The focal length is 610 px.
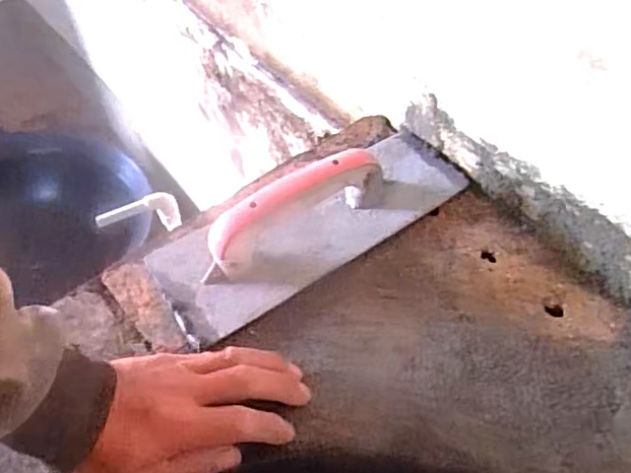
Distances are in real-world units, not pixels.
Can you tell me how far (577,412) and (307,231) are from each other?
25.1cm

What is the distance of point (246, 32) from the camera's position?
78.7 centimetres

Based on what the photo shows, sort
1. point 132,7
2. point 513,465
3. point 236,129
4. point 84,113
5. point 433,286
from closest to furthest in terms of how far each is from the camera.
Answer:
1. point 513,465
2. point 433,286
3. point 236,129
4. point 132,7
5. point 84,113

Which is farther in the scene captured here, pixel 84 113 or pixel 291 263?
pixel 84 113

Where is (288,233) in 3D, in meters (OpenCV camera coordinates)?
(-0.024, -0.002, 0.537)

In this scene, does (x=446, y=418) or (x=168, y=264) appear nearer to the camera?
(x=446, y=418)

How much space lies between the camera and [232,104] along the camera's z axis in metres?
0.97

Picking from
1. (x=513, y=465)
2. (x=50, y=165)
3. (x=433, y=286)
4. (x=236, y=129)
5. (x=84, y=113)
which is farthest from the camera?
(x=84, y=113)

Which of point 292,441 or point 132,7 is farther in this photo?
point 132,7

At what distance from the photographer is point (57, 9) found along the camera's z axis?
181.9 centimetres

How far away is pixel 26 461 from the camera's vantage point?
0.42 metres

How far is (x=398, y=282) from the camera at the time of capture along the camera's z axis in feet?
1.64

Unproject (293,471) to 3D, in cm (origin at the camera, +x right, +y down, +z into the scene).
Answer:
(-1.5, 16.3, 41.9)

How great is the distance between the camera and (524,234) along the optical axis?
525 mm

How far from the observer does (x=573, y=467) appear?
40.2cm

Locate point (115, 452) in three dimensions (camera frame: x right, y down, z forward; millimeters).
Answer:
(-124, 134, 374)

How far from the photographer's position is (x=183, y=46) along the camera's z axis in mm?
1001

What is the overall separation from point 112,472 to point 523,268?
1.141 ft

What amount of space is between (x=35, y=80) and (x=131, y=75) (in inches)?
27.60

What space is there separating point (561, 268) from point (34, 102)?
200.3cm

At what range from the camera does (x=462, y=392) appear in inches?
17.40

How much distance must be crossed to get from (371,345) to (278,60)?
16.70 inches

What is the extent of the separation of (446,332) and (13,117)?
2.06 meters
